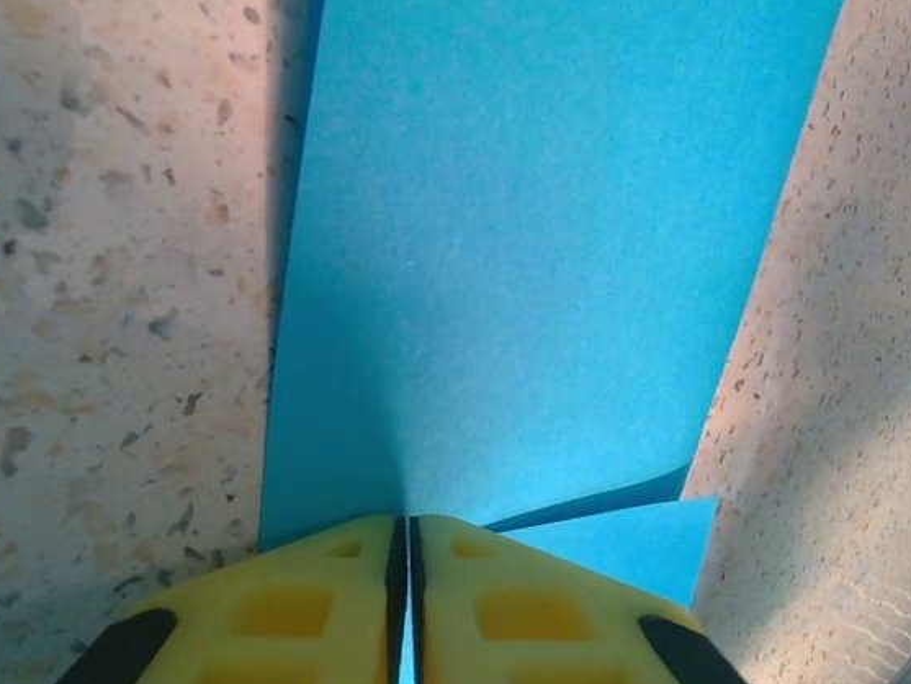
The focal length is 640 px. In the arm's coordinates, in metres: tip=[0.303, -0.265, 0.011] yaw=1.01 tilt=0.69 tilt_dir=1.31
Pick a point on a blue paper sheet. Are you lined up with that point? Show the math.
Blue paper sheet: pixel (558, 105)
Spot straight below the gripper: (398, 537)
Gap right in the image ≈ 0.026 m
Gap up in the image ≈ 0.061 m
Image right, in the arm's axes = (cos(yaw), sin(yaw)) = (cos(1.01), sin(1.01)) = (0.532, 0.847)
Image up, in the arm's axes = (-sin(yaw), cos(yaw)) = (-0.847, 0.532)
Move = gap right × image right + gap up × image up = 0.026 × (0.532, 0.847) + 0.061 × (-0.847, 0.532) = (-0.038, 0.054) m
New position = tip + move = (0.303, -0.265) + (-0.038, 0.054) = (0.265, -0.211) m
Distance to move = √((-0.038)² + 0.054²) = 0.066 m
Lined up (within 0.02 m)? 0.066 ≥ 0.02, so no
